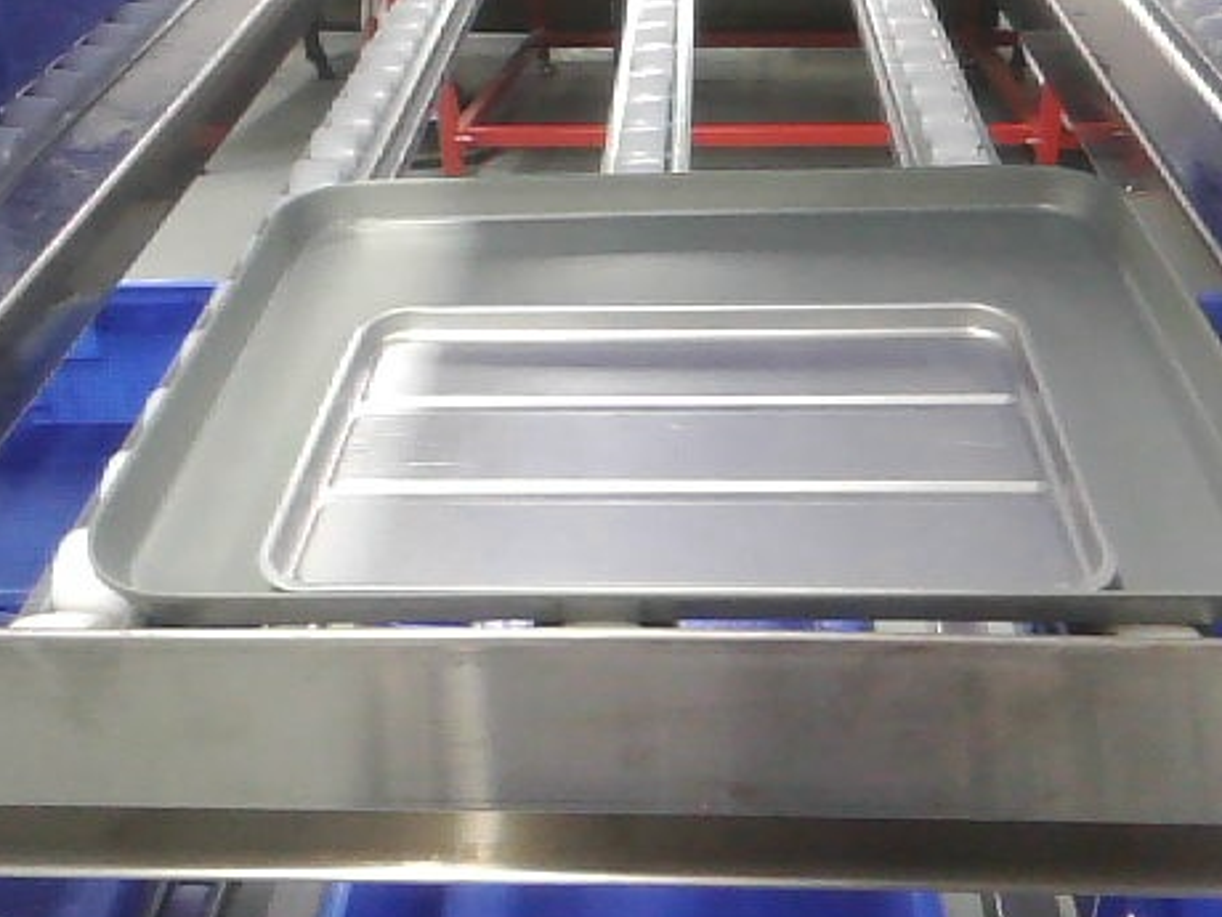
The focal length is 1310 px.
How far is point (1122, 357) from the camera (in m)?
0.457
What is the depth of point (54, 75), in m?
0.712
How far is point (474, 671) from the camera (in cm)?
32.7
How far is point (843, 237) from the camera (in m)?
0.531
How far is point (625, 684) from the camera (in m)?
0.329
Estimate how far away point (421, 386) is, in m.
0.445
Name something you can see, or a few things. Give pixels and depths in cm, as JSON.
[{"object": "silver metal tray", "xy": [495, 394], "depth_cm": 44.0}, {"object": "steel front rack rail", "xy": [925, 761], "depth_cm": 34.3}]
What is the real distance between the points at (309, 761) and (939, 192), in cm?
33.6
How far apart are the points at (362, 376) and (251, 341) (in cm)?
5.5
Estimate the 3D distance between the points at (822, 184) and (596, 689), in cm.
28.1
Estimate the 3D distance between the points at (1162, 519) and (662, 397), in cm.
16.1
